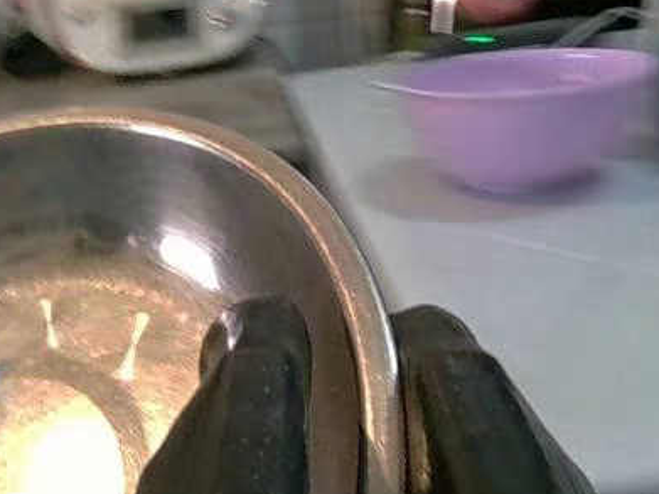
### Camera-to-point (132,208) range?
153 millimeters.

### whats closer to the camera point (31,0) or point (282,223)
Point (282,223).

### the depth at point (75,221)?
159 millimeters.

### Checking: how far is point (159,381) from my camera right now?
137 millimeters.

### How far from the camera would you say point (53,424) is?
134 millimeters.

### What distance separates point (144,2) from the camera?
904 millimeters.

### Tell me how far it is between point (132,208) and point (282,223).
50 millimeters.

